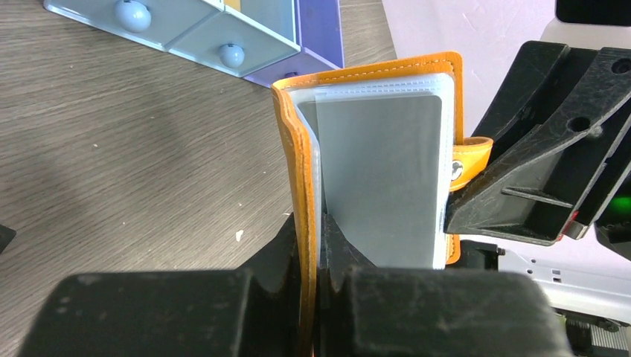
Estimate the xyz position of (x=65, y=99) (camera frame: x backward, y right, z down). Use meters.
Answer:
(-0.193, -0.152, -0.049)

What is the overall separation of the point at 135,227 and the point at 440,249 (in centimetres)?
19.4

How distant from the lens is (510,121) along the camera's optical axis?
6.56 inches

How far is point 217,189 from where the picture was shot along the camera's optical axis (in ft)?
0.898

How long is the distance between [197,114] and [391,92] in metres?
0.195

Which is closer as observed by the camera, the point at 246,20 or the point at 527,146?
the point at 527,146

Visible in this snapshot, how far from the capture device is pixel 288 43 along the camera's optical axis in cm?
24.7

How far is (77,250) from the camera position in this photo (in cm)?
18.9

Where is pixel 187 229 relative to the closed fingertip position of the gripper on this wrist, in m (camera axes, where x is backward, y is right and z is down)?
(-0.098, -0.096, 0.021)

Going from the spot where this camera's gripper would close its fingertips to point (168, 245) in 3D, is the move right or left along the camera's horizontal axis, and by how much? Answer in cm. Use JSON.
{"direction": "left", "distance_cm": 10.5}

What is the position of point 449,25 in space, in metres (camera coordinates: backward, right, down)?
(-0.595, 0.251, -0.287)

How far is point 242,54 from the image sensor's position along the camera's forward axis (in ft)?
0.832

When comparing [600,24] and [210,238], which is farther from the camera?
[210,238]

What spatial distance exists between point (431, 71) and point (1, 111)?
21.7 centimetres

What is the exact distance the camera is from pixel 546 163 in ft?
0.513

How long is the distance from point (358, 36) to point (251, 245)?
387mm

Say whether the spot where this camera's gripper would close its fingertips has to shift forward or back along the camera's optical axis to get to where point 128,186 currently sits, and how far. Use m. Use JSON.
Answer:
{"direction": "forward", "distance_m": 0.067}

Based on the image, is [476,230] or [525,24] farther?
[525,24]

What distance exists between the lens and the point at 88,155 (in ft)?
0.655

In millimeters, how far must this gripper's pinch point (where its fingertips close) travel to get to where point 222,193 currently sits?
150

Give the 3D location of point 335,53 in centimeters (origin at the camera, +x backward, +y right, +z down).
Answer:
(-32.4, 2.1, -12.7)

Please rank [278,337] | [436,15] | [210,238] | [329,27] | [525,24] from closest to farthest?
[278,337] → [210,238] → [329,27] → [525,24] → [436,15]

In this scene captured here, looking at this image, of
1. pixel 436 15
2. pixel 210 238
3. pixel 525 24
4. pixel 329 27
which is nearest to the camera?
pixel 210 238

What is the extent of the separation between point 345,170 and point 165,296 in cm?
10.5

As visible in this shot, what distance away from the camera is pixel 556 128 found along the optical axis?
149 mm

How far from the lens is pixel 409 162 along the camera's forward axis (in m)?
0.127

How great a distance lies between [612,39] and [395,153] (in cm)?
15.1
